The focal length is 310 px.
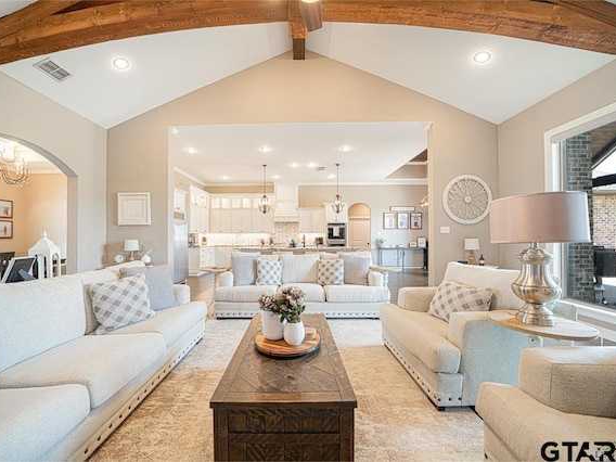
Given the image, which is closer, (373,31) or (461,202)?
(373,31)

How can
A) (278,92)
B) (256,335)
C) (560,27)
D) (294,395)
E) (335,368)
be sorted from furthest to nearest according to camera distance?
(278,92) > (560,27) > (256,335) > (335,368) > (294,395)

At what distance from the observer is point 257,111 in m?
4.80

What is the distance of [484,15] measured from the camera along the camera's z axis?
2958mm

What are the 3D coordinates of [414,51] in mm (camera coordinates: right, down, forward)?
(1375, -2314, 4022)

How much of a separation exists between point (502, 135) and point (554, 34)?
6.71 ft

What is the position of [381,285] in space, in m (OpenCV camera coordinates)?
(1.08, 0.81, 4.59)

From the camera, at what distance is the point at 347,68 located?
4.78m

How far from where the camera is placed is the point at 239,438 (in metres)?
1.41

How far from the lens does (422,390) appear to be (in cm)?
239

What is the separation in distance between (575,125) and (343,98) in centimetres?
289

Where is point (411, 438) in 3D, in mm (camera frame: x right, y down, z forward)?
(612, 1230, 1844)

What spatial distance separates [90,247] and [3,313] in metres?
3.28

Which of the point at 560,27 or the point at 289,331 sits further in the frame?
the point at 560,27

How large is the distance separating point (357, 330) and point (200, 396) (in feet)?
7.10

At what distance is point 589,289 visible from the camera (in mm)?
3701

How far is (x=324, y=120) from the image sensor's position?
4781 millimetres

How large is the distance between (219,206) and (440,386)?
8640mm

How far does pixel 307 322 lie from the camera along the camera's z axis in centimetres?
267

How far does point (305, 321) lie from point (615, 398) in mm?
1901

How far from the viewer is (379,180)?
9.71 metres

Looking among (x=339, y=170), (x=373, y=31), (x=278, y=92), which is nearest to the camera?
(x=373, y=31)

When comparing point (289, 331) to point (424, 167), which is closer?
point (289, 331)
